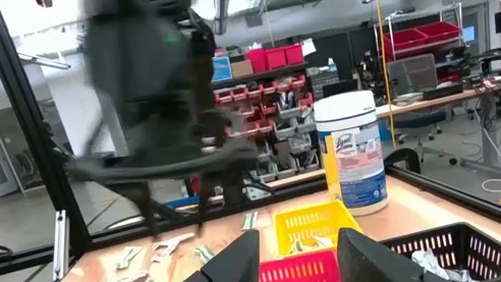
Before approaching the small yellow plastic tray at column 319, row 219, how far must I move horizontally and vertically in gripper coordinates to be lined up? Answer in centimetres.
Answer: 7.5 centimetres right, 18.1 centimetres down
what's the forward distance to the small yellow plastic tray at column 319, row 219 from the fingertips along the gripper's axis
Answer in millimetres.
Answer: about 381 millimetres
